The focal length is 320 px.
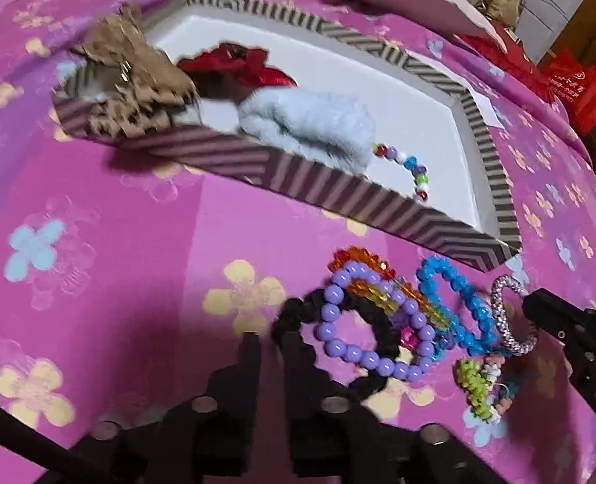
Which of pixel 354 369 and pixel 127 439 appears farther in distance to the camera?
pixel 354 369

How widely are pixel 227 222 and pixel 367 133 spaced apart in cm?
10.1

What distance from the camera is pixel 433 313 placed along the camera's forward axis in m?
0.173

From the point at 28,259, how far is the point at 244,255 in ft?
0.402

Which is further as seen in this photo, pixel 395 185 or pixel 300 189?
pixel 395 185

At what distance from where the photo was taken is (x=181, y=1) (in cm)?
25.0

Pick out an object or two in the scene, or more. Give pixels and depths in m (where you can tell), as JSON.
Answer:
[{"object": "silver rope bracelet", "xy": [509, 321]}, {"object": "black scrunchie", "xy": [301, 321], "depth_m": 0.155}]

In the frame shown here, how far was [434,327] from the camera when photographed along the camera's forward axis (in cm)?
17.1

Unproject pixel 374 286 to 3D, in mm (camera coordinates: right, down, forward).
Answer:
(42, 24, 170)

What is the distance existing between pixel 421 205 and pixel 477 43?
2.339 ft

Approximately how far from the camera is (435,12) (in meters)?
0.429

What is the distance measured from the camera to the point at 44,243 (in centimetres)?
13.6

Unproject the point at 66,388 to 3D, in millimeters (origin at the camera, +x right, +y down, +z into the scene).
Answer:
(-104, 66, 107)

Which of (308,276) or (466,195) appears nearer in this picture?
(308,276)

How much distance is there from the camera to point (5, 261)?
122 millimetres

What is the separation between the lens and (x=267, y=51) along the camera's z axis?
0.261 m

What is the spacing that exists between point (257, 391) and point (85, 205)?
0.146 m

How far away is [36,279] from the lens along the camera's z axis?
126 millimetres
